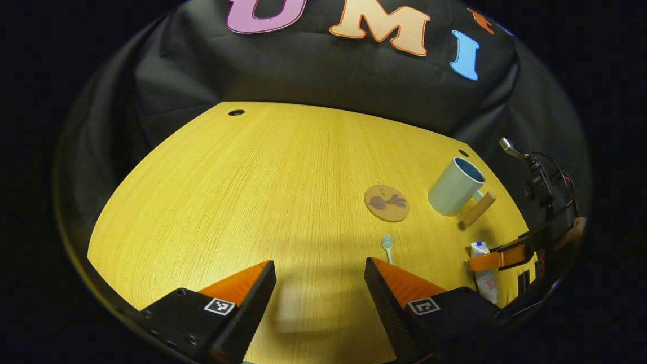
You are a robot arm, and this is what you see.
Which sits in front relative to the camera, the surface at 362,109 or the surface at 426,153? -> The surface at 426,153.
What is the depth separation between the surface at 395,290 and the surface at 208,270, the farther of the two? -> 0.065 meters.
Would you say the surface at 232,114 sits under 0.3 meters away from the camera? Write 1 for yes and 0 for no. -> 0
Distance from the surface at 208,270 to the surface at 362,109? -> 0.681 meters.
